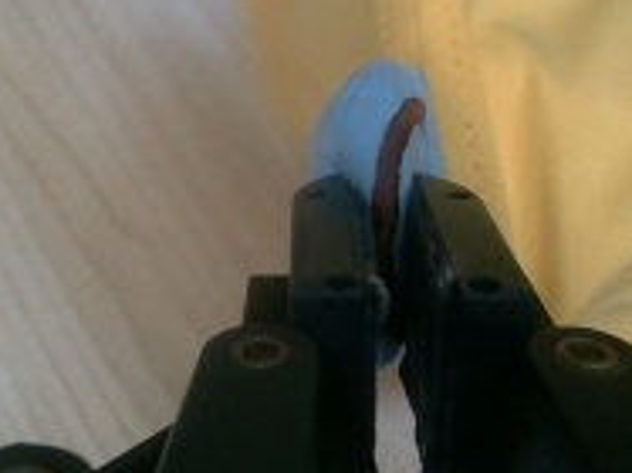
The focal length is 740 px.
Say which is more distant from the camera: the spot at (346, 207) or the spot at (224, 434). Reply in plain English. The farther one is the spot at (346, 207).
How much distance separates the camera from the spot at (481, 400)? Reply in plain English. The depth is 8.0 centimetres.
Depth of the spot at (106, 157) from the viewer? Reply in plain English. 26.4 centimetres.
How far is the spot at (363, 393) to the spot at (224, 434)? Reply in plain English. Around 2.4 centimetres.
